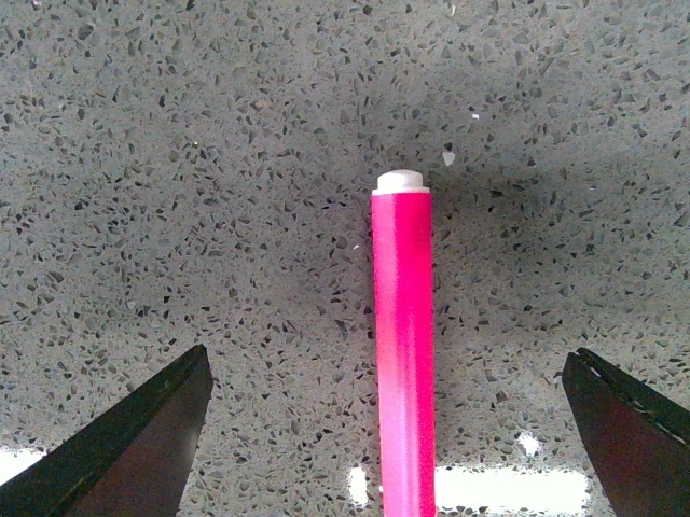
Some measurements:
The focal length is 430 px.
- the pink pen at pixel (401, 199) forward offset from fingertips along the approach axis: 24 millimetres.
